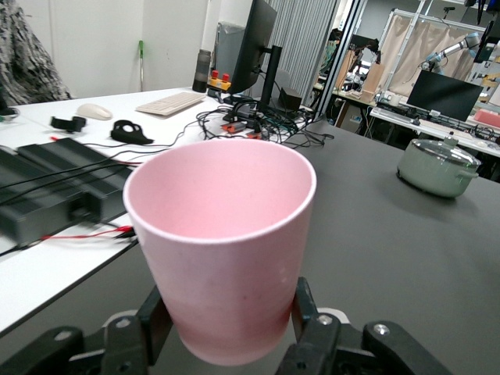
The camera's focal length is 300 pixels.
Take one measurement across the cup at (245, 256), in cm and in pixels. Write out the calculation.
Physical size ≈ 9.9 cm
Edge pixels: (202, 142), (278, 341)
Apparent size = sqrt((278 - 202)^2 + (341 - 142)^2) = 213 px
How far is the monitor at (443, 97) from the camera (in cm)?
243.3
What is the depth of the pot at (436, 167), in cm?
108.8
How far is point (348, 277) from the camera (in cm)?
57.2
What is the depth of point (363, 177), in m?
1.065
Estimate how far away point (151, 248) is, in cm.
9.5
